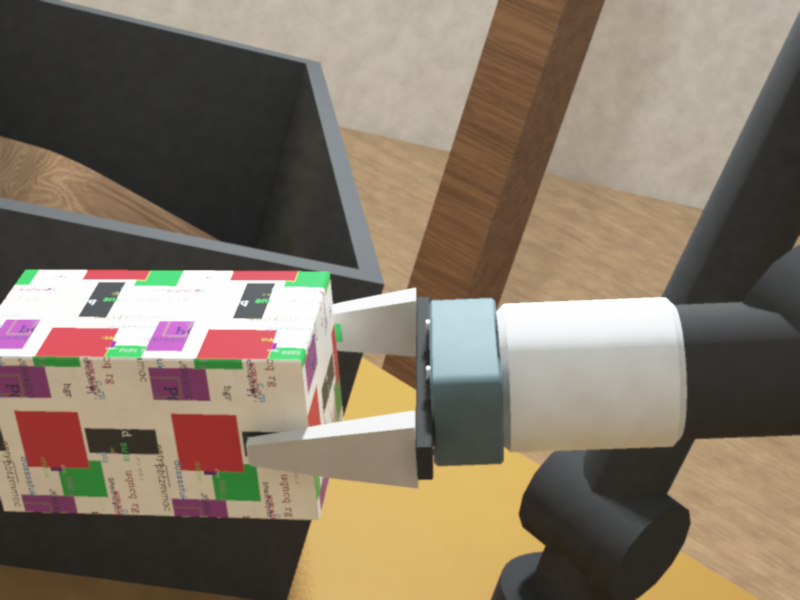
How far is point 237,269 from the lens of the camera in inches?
28.31

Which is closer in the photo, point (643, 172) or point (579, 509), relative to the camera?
point (579, 509)

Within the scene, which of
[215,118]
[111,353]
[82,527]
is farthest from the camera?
[215,118]

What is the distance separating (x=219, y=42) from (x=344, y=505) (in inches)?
14.77

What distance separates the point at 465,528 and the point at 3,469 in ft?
1.543

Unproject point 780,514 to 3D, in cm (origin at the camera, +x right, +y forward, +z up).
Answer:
(76.4, 274.0, -43.0)

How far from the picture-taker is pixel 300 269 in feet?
2.376

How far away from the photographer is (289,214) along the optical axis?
1010 millimetres

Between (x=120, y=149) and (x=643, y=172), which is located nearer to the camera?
(x=120, y=149)

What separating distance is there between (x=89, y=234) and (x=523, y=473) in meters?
0.460

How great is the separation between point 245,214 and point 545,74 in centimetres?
137.5

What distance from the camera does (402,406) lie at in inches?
42.73

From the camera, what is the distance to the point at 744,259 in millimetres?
750

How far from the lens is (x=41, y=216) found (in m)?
0.691

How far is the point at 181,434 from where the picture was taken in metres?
0.520

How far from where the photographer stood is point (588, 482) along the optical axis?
81.0 cm

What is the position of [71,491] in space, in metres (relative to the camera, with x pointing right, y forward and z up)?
(-0.130, 0.541, -0.076)

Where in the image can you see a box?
(162, 390)
